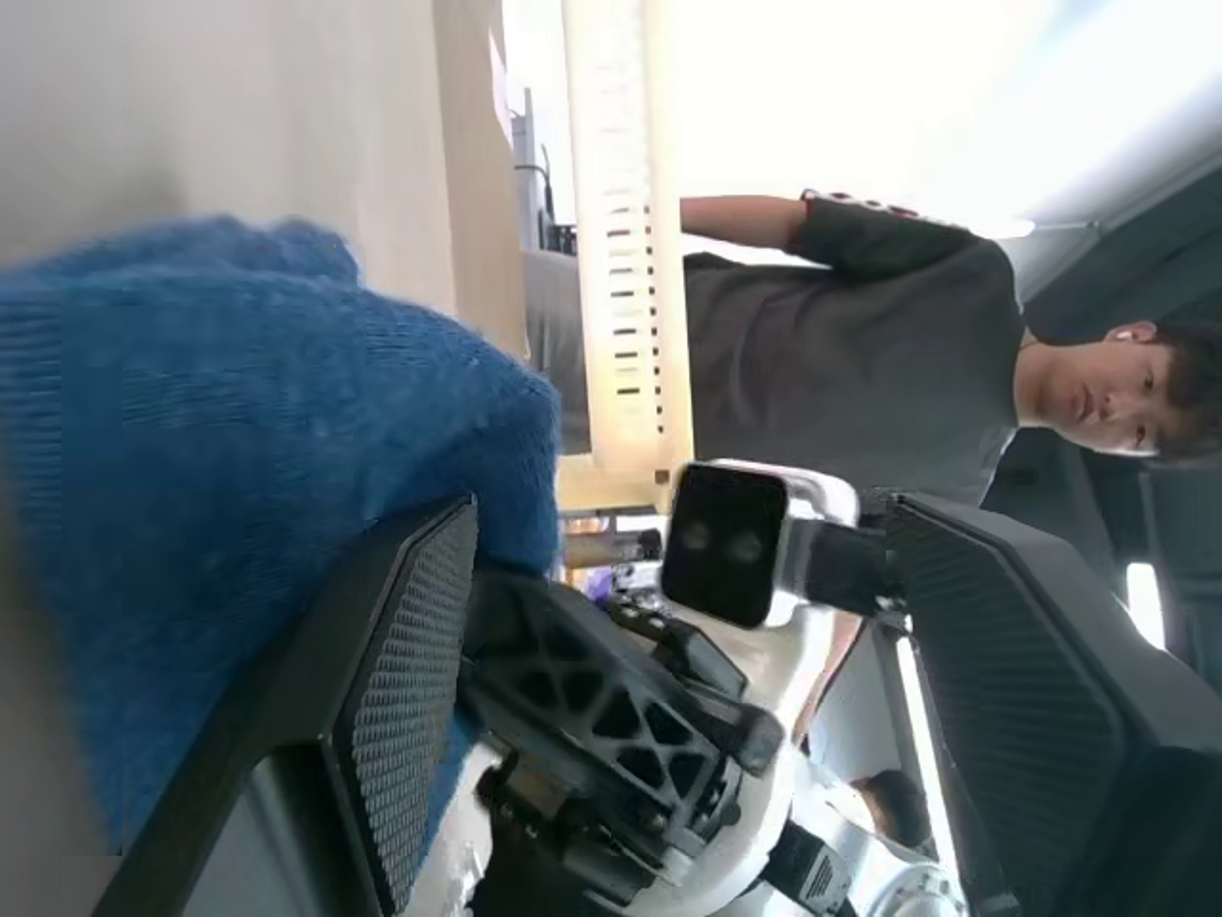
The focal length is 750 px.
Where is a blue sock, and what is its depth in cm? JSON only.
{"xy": [210, 478], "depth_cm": 7.8}
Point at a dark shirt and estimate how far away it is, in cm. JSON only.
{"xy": [858, 344], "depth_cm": 95.2}
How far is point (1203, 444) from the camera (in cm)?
91.9
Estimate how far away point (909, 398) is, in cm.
96.1
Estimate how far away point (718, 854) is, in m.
0.162
